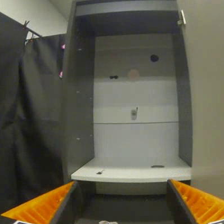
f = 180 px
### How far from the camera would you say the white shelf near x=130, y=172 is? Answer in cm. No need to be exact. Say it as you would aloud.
forty-nine centimetres

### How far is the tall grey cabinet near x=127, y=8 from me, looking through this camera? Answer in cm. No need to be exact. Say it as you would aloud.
fifty-one centimetres

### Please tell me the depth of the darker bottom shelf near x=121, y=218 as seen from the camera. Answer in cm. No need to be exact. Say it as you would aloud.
fifty centimetres

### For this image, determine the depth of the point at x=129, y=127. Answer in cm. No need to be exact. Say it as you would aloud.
seventy-one centimetres

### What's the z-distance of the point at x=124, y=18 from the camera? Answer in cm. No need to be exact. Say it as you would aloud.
fifty-seven centimetres

